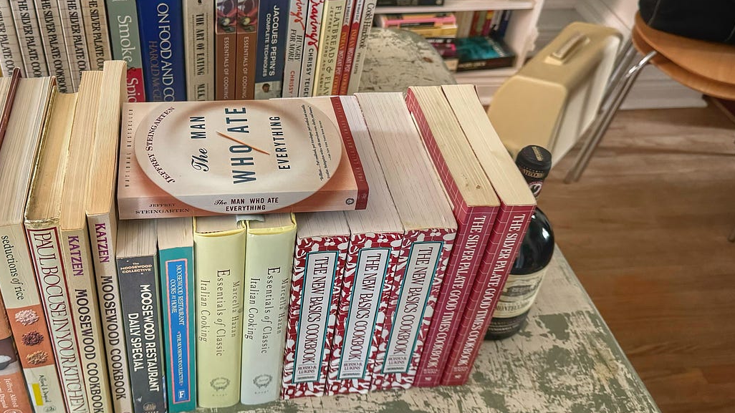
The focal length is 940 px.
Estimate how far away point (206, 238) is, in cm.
93.9
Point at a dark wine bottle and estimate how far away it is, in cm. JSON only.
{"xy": [529, 252], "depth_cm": 113.4}
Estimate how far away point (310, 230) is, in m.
0.973
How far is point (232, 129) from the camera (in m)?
1.016
